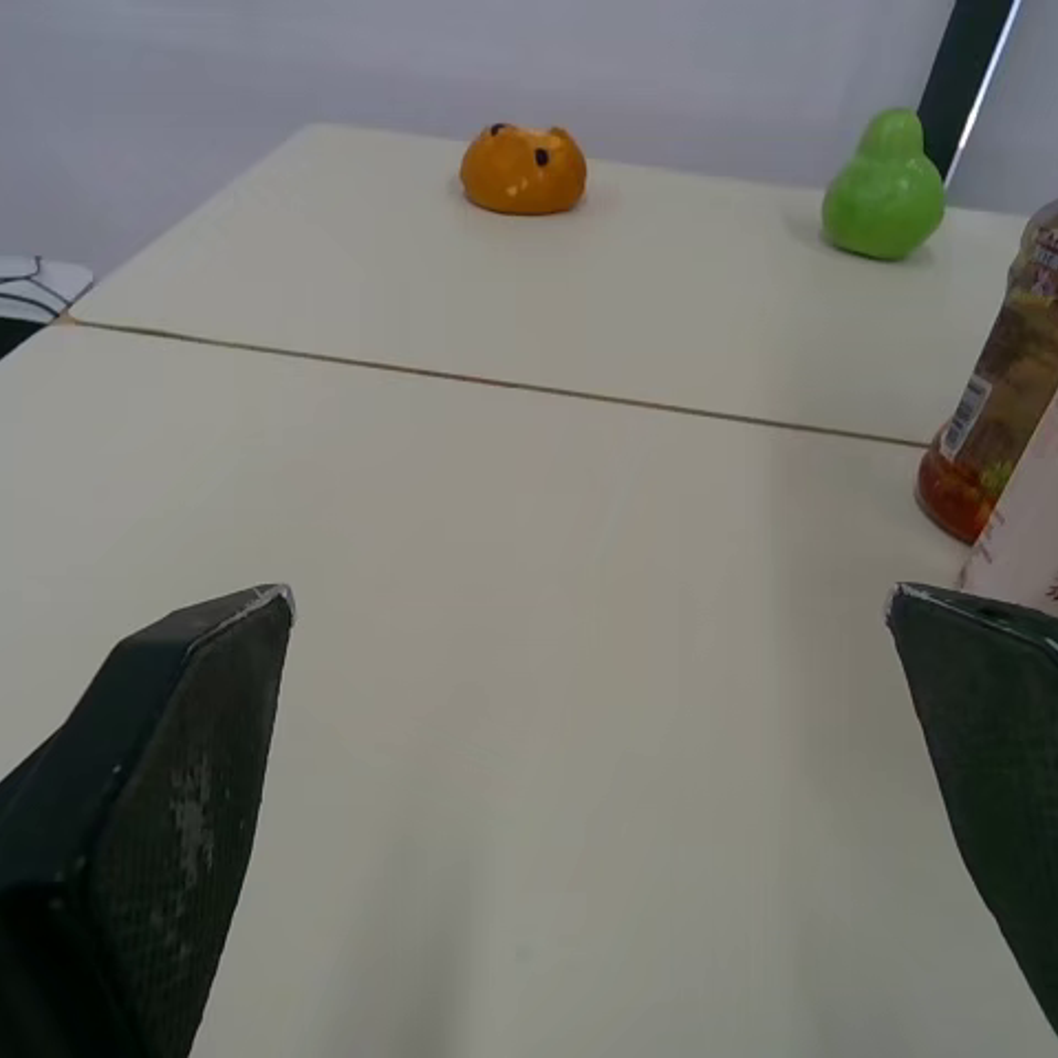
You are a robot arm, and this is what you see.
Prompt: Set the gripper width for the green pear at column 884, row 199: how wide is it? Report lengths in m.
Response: 0.07m or so.

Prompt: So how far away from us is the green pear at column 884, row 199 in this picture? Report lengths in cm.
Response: I'd estimate 54cm.

